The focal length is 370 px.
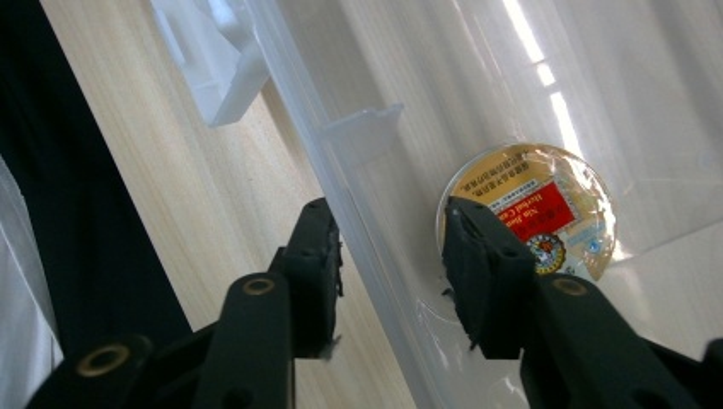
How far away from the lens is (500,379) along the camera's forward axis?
0.579ft

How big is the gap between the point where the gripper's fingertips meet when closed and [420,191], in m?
0.066

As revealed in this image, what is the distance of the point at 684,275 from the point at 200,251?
229mm

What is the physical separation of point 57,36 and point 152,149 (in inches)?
2.85

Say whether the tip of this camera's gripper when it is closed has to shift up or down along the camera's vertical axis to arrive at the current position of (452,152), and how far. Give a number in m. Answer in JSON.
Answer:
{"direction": "up", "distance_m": 0.031}

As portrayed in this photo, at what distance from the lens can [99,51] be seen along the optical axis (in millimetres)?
179

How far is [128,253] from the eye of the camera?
0.219 meters

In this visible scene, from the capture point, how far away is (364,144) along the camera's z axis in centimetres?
17.5

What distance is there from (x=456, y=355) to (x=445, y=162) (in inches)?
3.63

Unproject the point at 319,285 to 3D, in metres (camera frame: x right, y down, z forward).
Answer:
(-0.008, 0.017, 0.076)

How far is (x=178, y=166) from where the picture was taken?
18.0 centimetres

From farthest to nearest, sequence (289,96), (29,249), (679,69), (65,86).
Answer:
(29,249) → (65,86) → (679,69) → (289,96)

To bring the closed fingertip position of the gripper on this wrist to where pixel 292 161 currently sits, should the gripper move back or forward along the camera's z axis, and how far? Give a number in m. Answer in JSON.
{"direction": "forward", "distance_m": 0.065}

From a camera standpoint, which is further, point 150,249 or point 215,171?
point 150,249

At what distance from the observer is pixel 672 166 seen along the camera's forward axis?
0.169 meters

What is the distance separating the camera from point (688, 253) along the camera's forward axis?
0.171 meters

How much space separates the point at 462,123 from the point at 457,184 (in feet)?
0.130

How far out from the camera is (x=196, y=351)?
0.064 meters

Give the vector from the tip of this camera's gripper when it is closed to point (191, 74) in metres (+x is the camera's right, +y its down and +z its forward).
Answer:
(-0.063, -0.048, 0.006)

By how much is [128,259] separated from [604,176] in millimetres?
260

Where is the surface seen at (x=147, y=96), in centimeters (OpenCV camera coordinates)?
(-10.4, -5.2, 17.9)

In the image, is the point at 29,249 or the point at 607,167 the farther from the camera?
the point at 29,249

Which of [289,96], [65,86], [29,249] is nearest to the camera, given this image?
[289,96]

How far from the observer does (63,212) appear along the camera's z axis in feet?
0.747

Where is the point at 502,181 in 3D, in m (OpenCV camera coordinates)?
(0.056, -0.009, 0.146)
